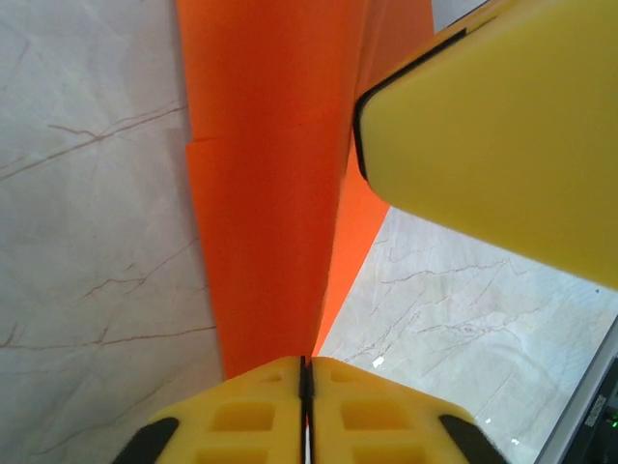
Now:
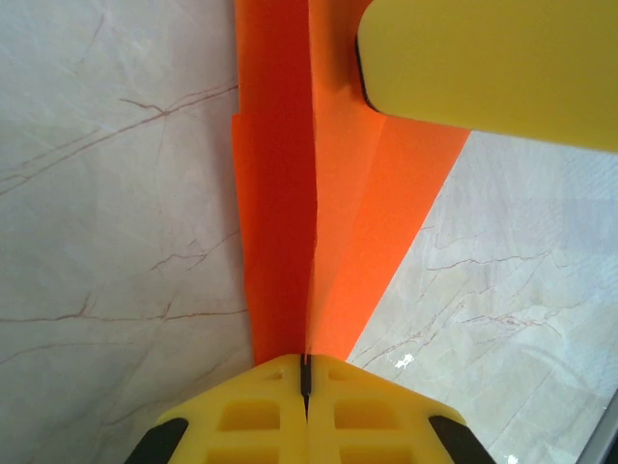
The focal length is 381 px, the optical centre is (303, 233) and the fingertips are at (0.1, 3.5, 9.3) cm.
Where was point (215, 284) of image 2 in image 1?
[156, 307]
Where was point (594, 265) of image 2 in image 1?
[552, 271]
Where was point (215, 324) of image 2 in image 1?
[156, 346]
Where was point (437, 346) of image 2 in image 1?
[393, 356]
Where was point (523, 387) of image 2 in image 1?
[482, 391]
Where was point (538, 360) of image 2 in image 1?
[498, 363]
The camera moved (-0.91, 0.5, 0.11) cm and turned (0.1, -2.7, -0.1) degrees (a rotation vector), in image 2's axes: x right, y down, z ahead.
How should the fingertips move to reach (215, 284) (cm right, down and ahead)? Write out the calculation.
Same point in image 1: (156, 307)
Lens distortion: small
Without the rotation = (156, 307) rotated by (-0.1, 2.7, 0.1) degrees = (176, 306)
Disparity in x = 176 - 215 = -39 px
Pixels from centre = 176 - 303 = -127 px
Depth = (focal length * move right - pixels from centre * move ahead) / disparity = (381 * (-0.91) - (-127) * 0.11) / (-39) = (-346.71 - (-13.97)) / (-39) = -332.74 / (-39) = 8.5 cm
Right of the camera = (x - centre x) * depth / focal length = (215 - 303) * 8.5 / 381 = -2.0 cm
Down from the camera = (y - centre y) * depth / focal length = (284 - 233) * 8.5 / 381 = 1.1 cm
Offset = (right, down, depth) - fingertips = (-2.0, 1.1, 8.5) - (0.1, 3.5, 9.3) = (-2.1, -2.4, -0.8) cm
Between the fingers? no
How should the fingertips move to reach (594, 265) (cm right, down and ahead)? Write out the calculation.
Same point in image 1: (552, 271)
Lens distortion: small
Without the rotation = (552, 271) rotated by (-0.1, 2.7, 0.1) degrees = (578, 273)
Disparity in x = 578 - 594 = -16 px
Pixels from centre = 578 - 303 = 275 px
Depth = (focal length * move right - pixels from centre * move ahead) / disparity = (381 * (-0.91) - 275 * 0.11) / (-16) = (-346.71 - 30.25) / (-16) = -376.96 / (-16) = 23.6 cm
Right of the camera ≈ 18.3 cm
Down from the camera ≈ 2.0 cm
Offset = (right, down, depth) - fingertips = (18.3, 2.0, 23.6) - (0.1, 3.5, 9.3) = (18.2, -1.5, 14.3) cm
Between the fingers? no
